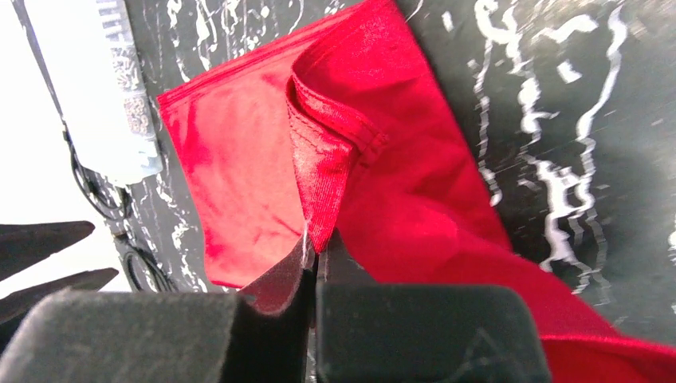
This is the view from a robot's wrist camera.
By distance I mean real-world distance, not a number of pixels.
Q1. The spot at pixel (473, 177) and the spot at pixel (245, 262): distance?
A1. 276 millimetres

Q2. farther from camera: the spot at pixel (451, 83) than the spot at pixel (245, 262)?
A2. no

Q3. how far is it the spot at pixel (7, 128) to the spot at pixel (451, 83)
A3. 655 millimetres

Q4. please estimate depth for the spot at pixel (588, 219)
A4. 191 millimetres

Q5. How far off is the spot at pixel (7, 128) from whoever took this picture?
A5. 522 millimetres

